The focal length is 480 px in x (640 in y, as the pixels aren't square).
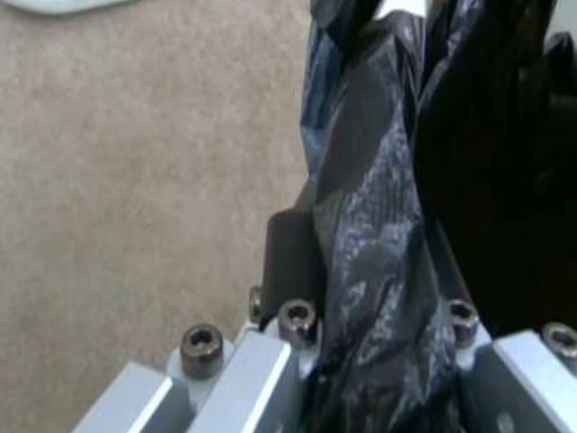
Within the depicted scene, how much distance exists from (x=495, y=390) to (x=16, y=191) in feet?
1.292

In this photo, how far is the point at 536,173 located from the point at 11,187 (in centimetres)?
37.3

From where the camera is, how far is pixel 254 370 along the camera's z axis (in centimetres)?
8.4

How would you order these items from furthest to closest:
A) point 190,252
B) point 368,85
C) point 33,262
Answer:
point 190,252 > point 33,262 > point 368,85

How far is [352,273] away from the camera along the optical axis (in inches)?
3.61

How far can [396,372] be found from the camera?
8.6 cm

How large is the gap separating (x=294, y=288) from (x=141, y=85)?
1.305 feet

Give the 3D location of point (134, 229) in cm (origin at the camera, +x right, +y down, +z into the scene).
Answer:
(-13.3, 0.8, 42.4)

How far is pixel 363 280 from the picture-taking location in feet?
0.298

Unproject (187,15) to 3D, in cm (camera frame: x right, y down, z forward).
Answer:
(-10.5, -16.0, 50.9)

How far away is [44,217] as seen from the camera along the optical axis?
39.1cm

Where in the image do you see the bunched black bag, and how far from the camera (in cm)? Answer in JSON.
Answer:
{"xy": [382, 246], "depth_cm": 9.3}

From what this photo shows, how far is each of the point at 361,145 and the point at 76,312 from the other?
34.5 cm

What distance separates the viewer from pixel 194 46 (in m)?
0.504

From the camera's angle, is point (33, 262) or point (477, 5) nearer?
point (477, 5)

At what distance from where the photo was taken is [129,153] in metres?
0.439

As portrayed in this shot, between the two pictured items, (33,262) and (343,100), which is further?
(33,262)

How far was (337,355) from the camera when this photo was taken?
89 millimetres
